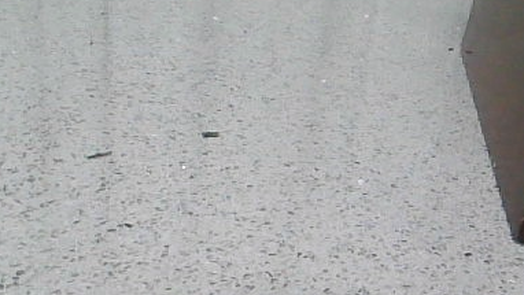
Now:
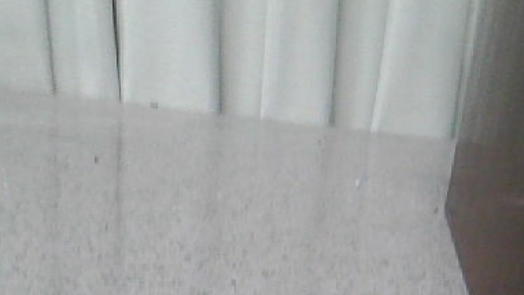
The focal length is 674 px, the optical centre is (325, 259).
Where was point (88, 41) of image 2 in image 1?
out of view
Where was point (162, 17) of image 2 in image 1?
out of view
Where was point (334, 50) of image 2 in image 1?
out of view
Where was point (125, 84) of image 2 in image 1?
out of view
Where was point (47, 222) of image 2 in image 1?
[26, 33]
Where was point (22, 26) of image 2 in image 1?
out of view
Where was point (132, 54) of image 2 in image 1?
out of view
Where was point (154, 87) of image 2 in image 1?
out of view
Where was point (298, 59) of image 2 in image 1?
out of view
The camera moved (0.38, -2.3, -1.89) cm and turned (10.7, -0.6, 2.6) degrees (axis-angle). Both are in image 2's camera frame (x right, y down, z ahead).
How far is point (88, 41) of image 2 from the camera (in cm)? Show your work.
Same point in image 1: out of view, so can't triangulate
Depth ~ 72.4 cm
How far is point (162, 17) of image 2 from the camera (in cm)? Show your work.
Same point in image 1: out of view, so can't triangulate
Depth ~ 70.7 cm
